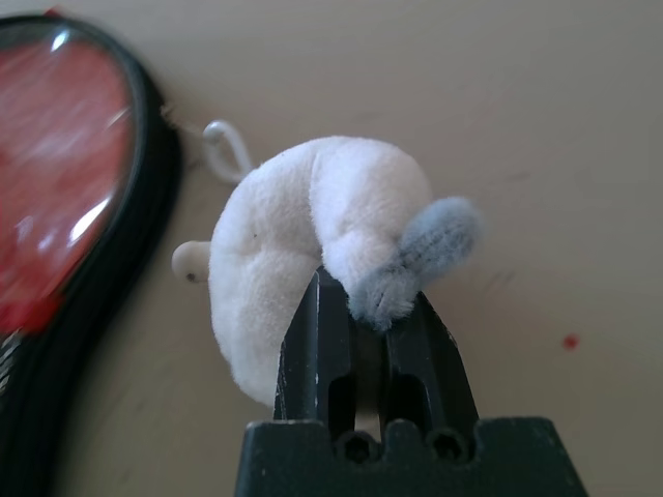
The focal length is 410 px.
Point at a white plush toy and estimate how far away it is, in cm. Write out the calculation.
Position in the image: (259, 216)
Opposite edges: (211, 323), (425, 177)
Apparent size = √((425 − 211)² + (323 − 177)²) = 259 px
True size ≈ 7.8 cm
Depth = focal length × true size ÷ apparent size = 410 × 7.8 ÷ 259 = 12.3 cm
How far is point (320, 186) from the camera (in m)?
0.114
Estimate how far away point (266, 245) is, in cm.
12.0
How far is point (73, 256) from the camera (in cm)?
15.7
